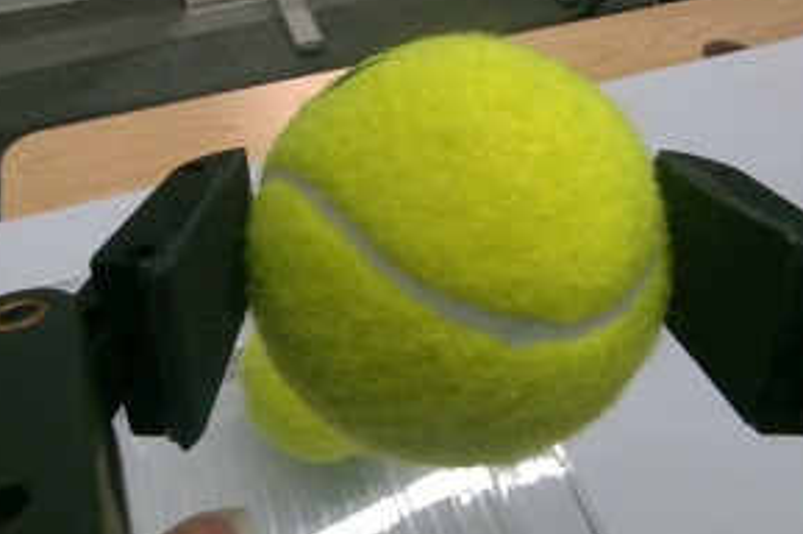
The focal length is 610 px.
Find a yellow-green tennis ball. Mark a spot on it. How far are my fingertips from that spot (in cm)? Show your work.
Where the fingertips would meet: at (437, 218), depth ≈ 10.8 cm
Yellow-green tennis ball: at (457, 240), depth ≈ 8.1 cm
Forward = object depth - fingertip depth = 8.1 - 10.8 = -2.7 cm
Right of the fingertips ≈ 0.1 cm
Down from the fingertips ≈ 0.4 cm
Distance = √(forward² + right² + down²) = √((-2.7)² + 0.1² + 0.4²) = 2.7 cm
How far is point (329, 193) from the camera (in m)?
0.088
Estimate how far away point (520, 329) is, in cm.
8.3
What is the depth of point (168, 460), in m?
0.253
